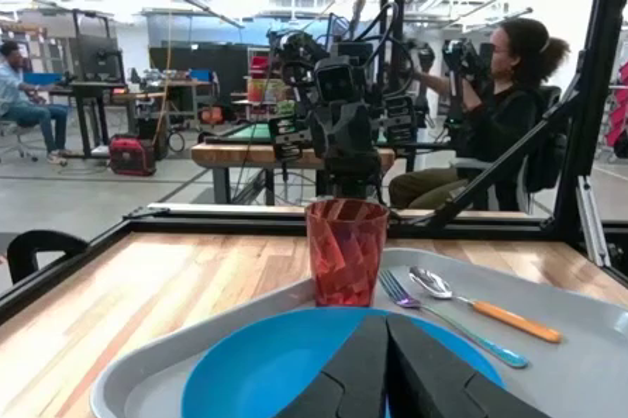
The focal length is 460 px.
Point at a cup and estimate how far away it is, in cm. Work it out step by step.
Pixel: (351, 275)
Opposite edges: (310, 252), (380, 252)
Size in the image = 380 - 310 = 70 px
Physical size ~ 7.6 cm
Distance from the camera = focal length * physical size / size in the image = 460 * 7.6 / 70 = 49.9 cm
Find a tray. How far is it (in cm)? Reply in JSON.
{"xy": [589, 380], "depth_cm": 40.7}
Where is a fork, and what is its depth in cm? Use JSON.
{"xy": [397, 294], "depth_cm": 55.1}
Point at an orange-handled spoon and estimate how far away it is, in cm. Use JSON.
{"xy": [423, 276], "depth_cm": 59.3}
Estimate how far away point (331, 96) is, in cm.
57.0
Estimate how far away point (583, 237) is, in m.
0.758
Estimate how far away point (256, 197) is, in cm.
272.6
